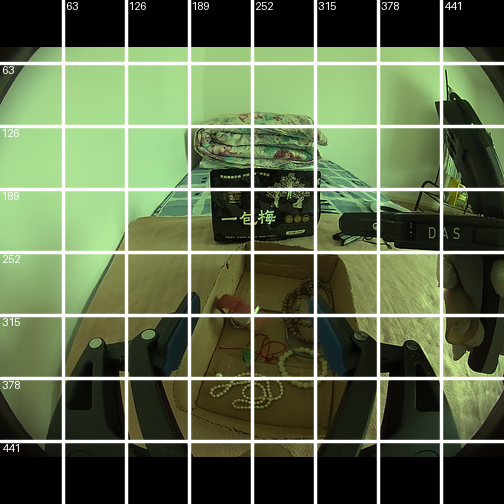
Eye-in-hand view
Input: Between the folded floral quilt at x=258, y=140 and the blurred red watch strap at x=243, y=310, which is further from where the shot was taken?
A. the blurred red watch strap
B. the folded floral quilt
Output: B.
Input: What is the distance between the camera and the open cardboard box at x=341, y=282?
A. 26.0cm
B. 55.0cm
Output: A.
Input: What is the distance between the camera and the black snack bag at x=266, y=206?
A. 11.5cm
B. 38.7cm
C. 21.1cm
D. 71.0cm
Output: B.
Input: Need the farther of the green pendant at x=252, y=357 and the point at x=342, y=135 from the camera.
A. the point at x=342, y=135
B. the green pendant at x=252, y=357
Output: A.
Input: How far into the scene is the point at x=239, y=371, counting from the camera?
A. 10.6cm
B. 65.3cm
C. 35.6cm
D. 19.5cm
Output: D.
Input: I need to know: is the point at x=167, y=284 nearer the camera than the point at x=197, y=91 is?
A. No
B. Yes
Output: B.
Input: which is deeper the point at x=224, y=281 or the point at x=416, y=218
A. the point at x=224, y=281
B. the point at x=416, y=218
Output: A.
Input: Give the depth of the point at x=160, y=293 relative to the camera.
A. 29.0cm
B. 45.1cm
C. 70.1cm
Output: A.
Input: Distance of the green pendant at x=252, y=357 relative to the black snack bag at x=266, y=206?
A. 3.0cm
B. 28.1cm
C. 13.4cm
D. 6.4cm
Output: B.
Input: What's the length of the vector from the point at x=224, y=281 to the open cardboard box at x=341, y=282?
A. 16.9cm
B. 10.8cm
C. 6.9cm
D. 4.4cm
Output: A.
